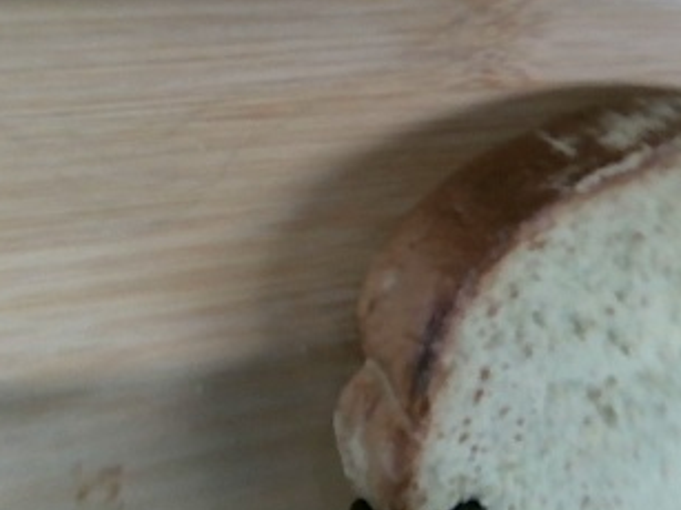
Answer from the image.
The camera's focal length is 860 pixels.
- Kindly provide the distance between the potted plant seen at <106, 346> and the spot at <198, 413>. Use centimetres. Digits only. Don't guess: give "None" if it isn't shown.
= None
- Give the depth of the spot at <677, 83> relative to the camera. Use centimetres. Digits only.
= 15.7
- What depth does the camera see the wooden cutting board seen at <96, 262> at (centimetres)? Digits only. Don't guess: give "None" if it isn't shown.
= 14.6
